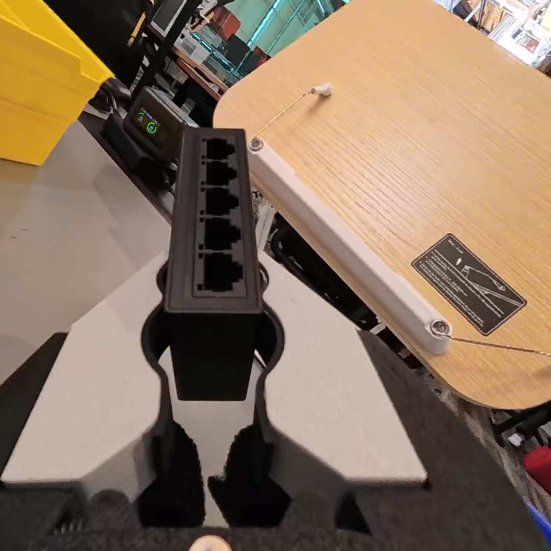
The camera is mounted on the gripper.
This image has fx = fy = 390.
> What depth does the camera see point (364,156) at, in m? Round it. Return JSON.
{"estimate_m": 0.34}
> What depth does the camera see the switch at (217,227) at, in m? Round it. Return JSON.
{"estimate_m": 0.11}
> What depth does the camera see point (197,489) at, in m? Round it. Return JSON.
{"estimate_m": 0.20}
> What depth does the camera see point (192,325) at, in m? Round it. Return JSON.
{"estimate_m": 0.09}
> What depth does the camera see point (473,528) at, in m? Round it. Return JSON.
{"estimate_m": 0.06}
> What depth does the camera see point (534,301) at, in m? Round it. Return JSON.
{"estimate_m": 0.30}
